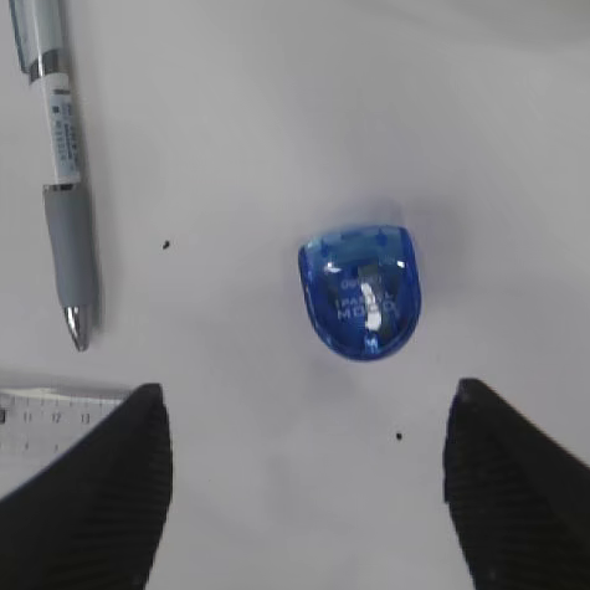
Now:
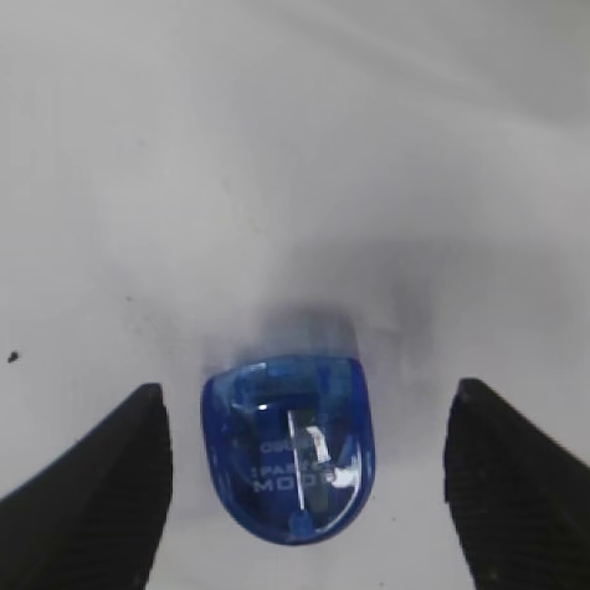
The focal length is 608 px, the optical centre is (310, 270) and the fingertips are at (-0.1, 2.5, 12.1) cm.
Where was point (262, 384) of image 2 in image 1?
[339, 251]
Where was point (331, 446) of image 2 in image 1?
[389, 290]
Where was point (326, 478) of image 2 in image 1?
[387, 308]
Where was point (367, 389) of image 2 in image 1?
[413, 252]
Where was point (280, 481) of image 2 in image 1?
[355, 309]
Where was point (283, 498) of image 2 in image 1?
[357, 324]
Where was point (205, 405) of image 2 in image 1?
[300, 264]
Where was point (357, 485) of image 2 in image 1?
[408, 318]
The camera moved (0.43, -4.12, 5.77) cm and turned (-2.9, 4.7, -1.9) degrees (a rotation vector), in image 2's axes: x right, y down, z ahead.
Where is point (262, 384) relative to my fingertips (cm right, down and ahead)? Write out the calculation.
Same point in image 1: (339, 251)
Lens distortion: small
With the camera's turn undone = (339, 251) rotated by (2.9, -4.7, 1.9) degrees = (290, 220)
Parallax in y = 220 − 384 = -164 px
Pixels from centre = 220 − 270 = -50 px
Depth = (focal length × move down − pixels from centre × move ahead) / parallax = (608 × (-4.12) − (-50) × 5.77) / (-164) = (-2504.96 − (-288.5)) / (-164) = -2216.46 / (-164) = 13.5 cm
Right of the camera = (x − centre x) × depth / focal length = (262 − 310) × 13.5 / 608 = -1.1 cm
Down from the camera = (y − centre y) × depth / focal length = (384 − 270) × 13.5 / 608 = 2.5 cm
From the fingertips = (right, down, depth) − fingertips = (-1.1, 2.5, 13.5) − (-0.1, 2.5, 12.1) = (-1.0, 0.0, 1.4) cm
Between the fingers? maybe
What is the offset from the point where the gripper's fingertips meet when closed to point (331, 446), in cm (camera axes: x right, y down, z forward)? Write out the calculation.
Same point in image 1: (389, 290)
Lens distortion: small
With the camera's turn undone = (389, 290) rotated by (2.9, -4.7, 1.9) degrees = (338, 261)
Parallax in y = 261 − 446 = -185 px
Pixels from centre = 261 − 270 = -9 px
Depth = (focal length × move down − pixels from centre × move ahead) / parallax = (608 × (-4.12) − (-9) × 5.77) / (-185) = (-2504.96 − (-51.93)) / (-185) = -2453.03 / (-185) = 13.3 cm
Right of the camera = (x − centre x) × depth / focal length = (331 − 310) × 13.3 / 608 = 0.5 cm
Down from the camera = (y − centre y) × depth / focal length = (446 − 270) × 13.3 / 608 = 3.9 cm
From the fingertips = (right, down, depth) − fingertips = (0.5, 3.9, 13.3) − (-0.1, 2.5, 12.1) = (0.6, 1.4, 1.2) cm
Between the fingers? maybe
